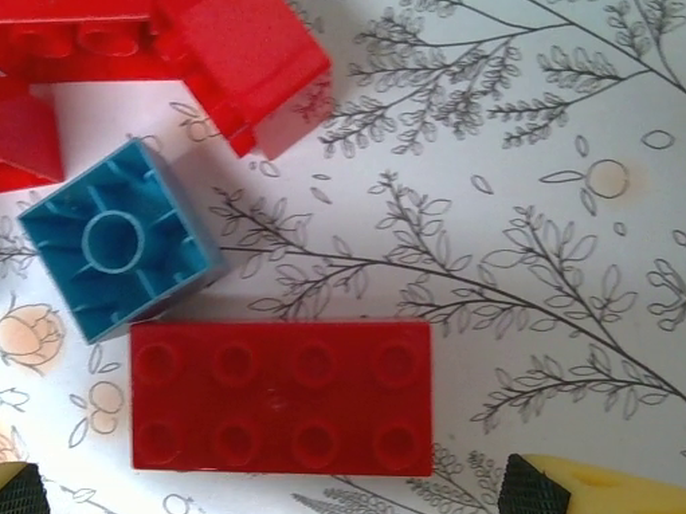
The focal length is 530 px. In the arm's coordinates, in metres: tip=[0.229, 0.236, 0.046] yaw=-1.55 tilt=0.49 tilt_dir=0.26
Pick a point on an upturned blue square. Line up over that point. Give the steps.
Upturned blue square: at (121, 240)
Going straight down, the gripper lands at: (281, 459)
Error right in the picture ≈ -0.035 m
Error up in the picture ≈ 0.047 m
Picture right, in the arm's axes = (cos(yaw), sin(yaw)) = (cos(-1.55), sin(-1.55)) = (0.021, -1.000)
Picture up, in the arm's axes = (-sin(yaw), cos(yaw)) = (1.000, 0.021)
Move = error right × picture right + error up × picture up = -0.035 × (0.021, -1.000) + 0.047 × (1.000, 0.021) = (0.046, 0.036) m
Target = tip + move = (0.229, 0.236) + (0.046, 0.036) = (0.275, 0.272) m
Length of the move = √(0.046² + 0.036²) = 0.058 m
Lined up already (within 0.02 m)? 0.058 ≥ 0.02, so no
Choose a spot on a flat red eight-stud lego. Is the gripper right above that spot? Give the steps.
Flat red eight-stud lego: at (279, 393)
Going straight down, the gripper lands at: (281, 459)
Error right in the picture ≈ 0.000 m
Error up in the picture ≈ 0.013 m
Picture right, in the arm's axes = (cos(yaw), sin(yaw)) = (cos(-1.55), sin(-1.55)) = (0.021, -1.000)
Picture up, in the arm's axes = (-sin(yaw), cos(yaw)) = (1.000, 0.021)
Move = error right × picture right + error up × picture up = 0.000 × (0.021, -1.000) + 0.013 × (1.000, 0.021) = (0.013, 0.000) m
Target = tip + move = (0.229, 0.236) + (0.013, 0.000) = (0.242, 0.236) m
Length of the move = √(0.013² + 0.000²) = 0.013 m
Lined up (within 0.02 m)? 0.013 < 0.02, so yes
